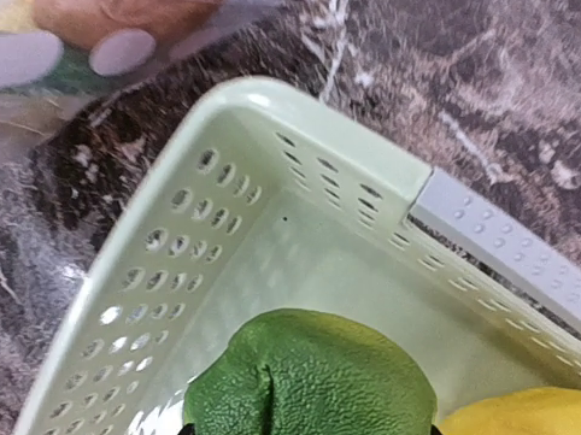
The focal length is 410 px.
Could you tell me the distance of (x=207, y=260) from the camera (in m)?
0.169

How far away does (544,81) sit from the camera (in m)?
0.176

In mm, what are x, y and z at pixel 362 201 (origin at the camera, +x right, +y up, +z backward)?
(23, 5, -130)

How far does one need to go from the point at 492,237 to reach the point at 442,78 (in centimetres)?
12.0

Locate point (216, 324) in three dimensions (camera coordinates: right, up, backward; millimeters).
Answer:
(-35, -50, -187)

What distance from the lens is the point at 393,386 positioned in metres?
0.081

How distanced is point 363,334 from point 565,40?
20.1cm

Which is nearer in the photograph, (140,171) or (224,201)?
(224,201)

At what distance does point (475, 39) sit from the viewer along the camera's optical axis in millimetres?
186

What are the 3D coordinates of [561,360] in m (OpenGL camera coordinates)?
(0.113, -0.059, -0.140)

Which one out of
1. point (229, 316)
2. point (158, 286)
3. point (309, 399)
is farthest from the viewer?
point (229, 316)

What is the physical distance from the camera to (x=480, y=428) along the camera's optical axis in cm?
12.3

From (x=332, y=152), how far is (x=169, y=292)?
87mm

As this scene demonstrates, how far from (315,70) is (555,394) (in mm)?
181

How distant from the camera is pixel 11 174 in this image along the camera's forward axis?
22.8cm

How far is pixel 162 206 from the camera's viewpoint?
0.118m

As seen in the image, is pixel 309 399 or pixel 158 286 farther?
pixel 158 286

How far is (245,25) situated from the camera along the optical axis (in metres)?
0.205

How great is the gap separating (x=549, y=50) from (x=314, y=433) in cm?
21.4

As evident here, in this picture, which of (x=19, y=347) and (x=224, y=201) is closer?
(x=224, y=201)

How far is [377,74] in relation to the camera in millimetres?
192

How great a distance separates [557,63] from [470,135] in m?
0.070

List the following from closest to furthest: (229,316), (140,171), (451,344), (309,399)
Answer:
1. (309,399)
2. (451,344)
3. (229,316)
4. (140,171)
